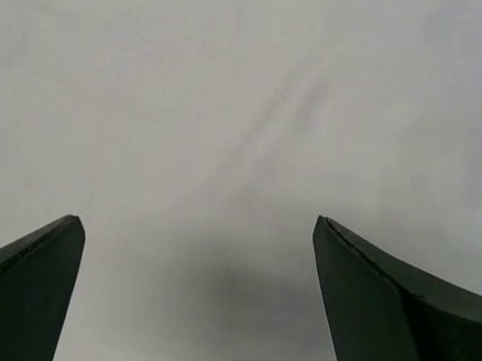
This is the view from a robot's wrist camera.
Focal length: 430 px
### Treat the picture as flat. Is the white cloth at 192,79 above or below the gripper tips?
Above.

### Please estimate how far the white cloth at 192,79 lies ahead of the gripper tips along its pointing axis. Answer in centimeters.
About 11.8 centimeters.

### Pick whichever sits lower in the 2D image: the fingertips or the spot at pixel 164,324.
The spot at pixel 164,324.

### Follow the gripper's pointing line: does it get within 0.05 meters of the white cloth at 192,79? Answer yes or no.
Yes

